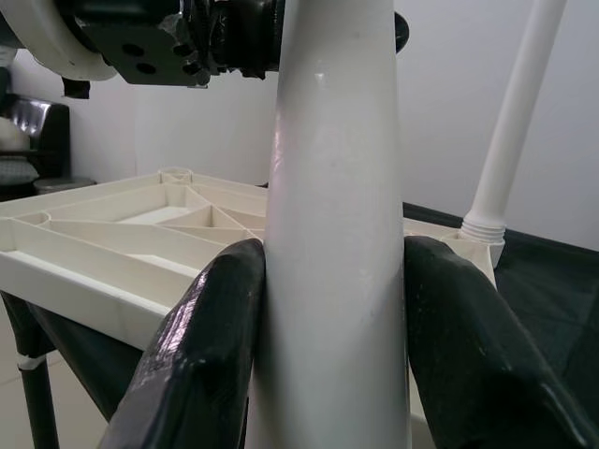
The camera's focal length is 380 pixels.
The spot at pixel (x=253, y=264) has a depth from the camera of 8 centimeters.
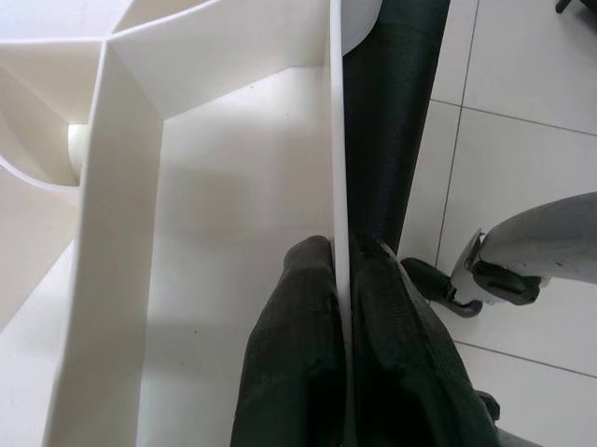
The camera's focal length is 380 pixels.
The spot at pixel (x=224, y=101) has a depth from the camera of 16 centimeters.
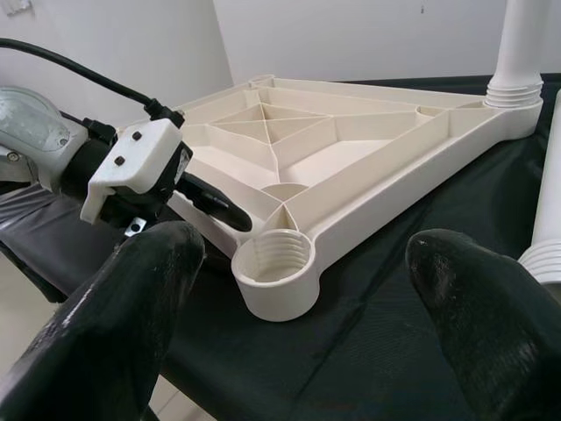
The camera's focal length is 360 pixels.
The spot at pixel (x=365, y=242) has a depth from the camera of 28 centimeters.
